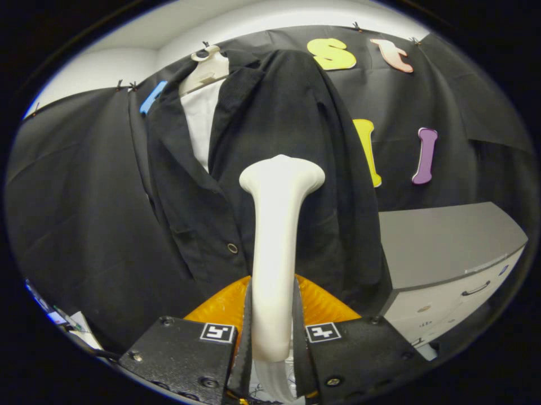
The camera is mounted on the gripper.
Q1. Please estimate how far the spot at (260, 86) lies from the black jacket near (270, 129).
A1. Close to 9.6cm.

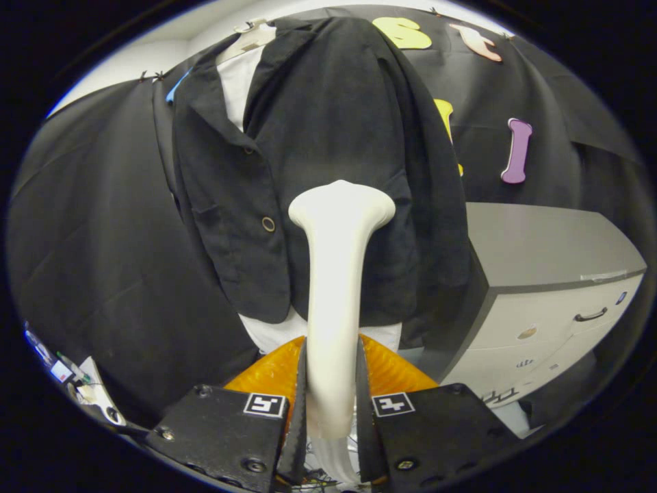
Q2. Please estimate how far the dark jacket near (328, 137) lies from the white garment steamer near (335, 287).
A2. Close to 20.5cm.

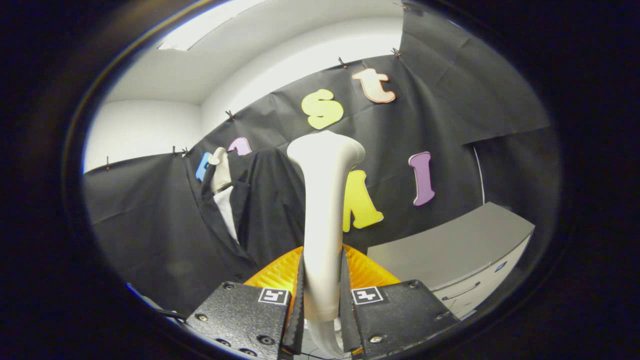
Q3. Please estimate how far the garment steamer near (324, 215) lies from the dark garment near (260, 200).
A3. Close to 30.7cm.

